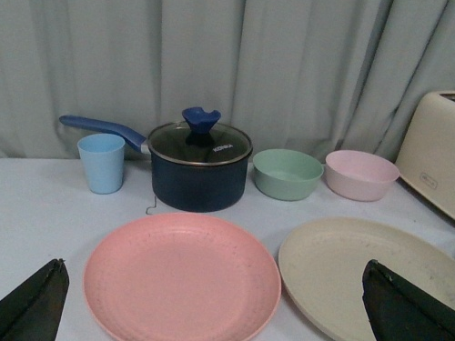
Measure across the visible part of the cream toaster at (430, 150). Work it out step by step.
Physical size ≈ 18.2 cm
Edges: (430, 93), (430, 202)
Apparent size = 202 − 93 = 109 px
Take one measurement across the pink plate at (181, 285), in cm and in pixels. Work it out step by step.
Physical size ≈ 22.2 cm
Edges: (84, 286), (280, 286)
Apparent size = 280 − 84 = 196 px
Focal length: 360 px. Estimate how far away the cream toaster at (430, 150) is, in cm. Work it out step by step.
Distance from the camera = focal length × physical size ÷ apparent size = 360 × 18.2 ÷ 109 = 60.1 cm
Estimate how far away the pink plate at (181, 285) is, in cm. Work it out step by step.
Distance from the camera = focal length × physical size ÷ apparent size = 360 × 22.2 ÷ 196 = 40.8 cm
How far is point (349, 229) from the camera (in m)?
0.511
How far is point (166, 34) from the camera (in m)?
0.559
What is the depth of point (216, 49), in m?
0.578
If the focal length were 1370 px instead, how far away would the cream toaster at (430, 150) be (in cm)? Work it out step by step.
Distance from the camera = focal length × physical size ÷ apparent size = 1370 × 18.2 ÷ 109 = 228.8 cm
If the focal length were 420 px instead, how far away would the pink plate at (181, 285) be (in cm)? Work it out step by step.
Distance from the camera = focal length × physical size ÷ apparent size = 420 × 22.2 ÷ 196 = 47.6 cm
